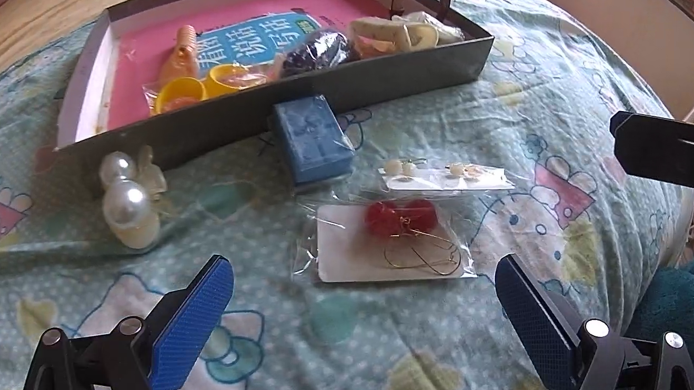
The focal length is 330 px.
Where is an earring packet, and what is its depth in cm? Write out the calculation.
Pixel: (394, 243)
Edge pixels: (384, 199), (384, 281)
Size in pixels = 281 - 199 = 82 px
True size: about 3.7 cm
Distance from the camera = focal length * true size / size in pixels = 330 * 3.7 / 82 = 14.9 cm
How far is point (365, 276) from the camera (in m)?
0.136
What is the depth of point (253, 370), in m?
0.106
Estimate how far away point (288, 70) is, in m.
0.173
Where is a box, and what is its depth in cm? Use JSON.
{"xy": [414, 67], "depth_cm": 20.0}
